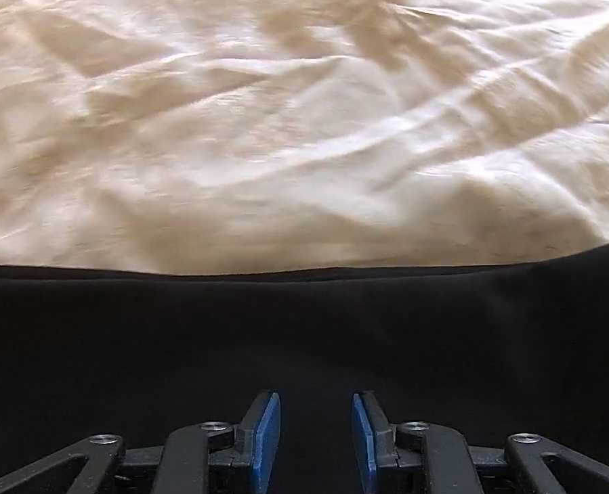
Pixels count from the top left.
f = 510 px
Query: Which is nearer in depth, the cream bedspread located at (253, 73) or the spot at pixel (157, 241)?
Result: spot at pixel (157, 241)
Query: What's the distance to the black pants located at (253, 329) from the camera position in mm? No need to be exact.
Result: 204
Query: is the camera less than 500 millimetres away from the spot at pixel (173, 14)
Result: Yes
Query: Next: the spot at pixel (483, 245) or the spot at pixel (536, 16), which is closer to the camera?
Result: spot at pixel (483, 245)
Query: Let me know whether the spot at pixel (428, 162) is farther from the camera than 100 millimetres.
Result: Yes
